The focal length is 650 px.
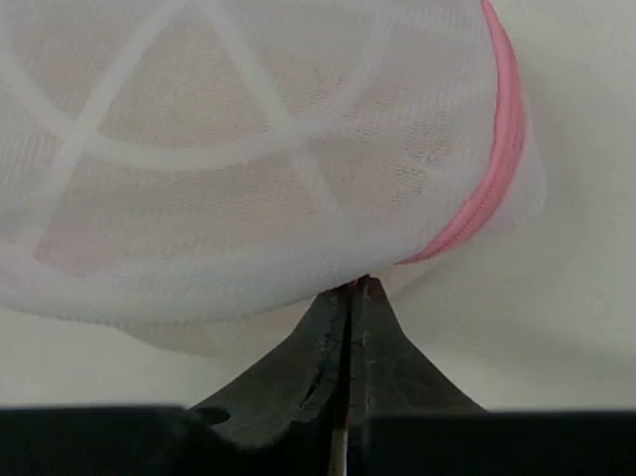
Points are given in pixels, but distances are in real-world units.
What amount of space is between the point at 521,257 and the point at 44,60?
0.176 m

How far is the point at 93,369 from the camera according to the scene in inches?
12.66

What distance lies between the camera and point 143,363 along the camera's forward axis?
310 millimetres

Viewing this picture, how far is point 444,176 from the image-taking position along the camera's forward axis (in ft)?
0.474

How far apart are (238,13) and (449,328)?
155 mm

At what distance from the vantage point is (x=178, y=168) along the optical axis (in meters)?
0.138

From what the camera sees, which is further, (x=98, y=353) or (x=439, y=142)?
(x=98, y=353)

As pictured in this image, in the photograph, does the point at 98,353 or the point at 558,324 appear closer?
the point at 558,324

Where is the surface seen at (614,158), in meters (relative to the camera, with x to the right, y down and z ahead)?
(0.111, -0.030, 0.230)

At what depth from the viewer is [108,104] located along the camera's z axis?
139 mm

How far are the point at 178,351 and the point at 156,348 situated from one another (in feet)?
0.038

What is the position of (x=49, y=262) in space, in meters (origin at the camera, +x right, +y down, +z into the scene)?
(-0.055, 0.005, 0.139)

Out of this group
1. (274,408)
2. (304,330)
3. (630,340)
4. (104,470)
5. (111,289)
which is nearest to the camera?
(104,470)

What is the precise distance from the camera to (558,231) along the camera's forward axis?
0.779 feet

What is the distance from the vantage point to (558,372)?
0.773 feet

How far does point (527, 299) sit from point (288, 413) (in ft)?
0.604

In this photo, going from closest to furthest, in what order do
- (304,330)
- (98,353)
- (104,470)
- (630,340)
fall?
(104,470), (304,330), (630,340), (98,353)

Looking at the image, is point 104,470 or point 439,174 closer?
point 104,470

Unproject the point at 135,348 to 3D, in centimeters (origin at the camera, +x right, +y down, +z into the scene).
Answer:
(-8.5, 5.2, 31.3)

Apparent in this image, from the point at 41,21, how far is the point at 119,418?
131 millimetres

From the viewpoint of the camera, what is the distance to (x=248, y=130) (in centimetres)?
14.0

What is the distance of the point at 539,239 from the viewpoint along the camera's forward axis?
0.240 meters

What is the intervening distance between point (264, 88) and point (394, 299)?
0.141 metres
